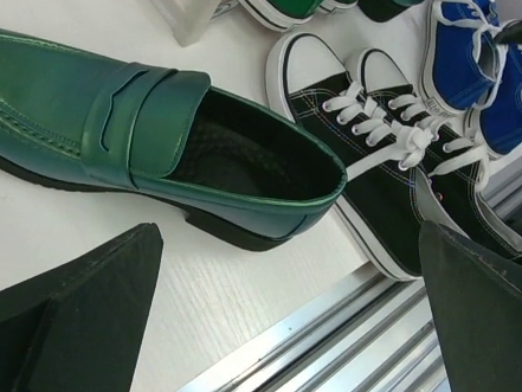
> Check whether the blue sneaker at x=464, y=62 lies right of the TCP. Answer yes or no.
Yes
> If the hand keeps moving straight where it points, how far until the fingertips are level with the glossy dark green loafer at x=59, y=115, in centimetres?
Something like 12.0 centimetres.
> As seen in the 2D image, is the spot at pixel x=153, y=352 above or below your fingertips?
The spot at pixel x=153, y=352 appears below the fingertips in the 2D image.
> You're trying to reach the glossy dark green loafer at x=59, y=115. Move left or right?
Left, that's it.
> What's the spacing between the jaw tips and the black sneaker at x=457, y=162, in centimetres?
It measures 30.9 centimetres.
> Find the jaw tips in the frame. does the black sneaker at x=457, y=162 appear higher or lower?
The black sneaker at x=457, y=162 is higher in the frame.
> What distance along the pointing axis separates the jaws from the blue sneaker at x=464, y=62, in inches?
Looks like 13.6 inches.
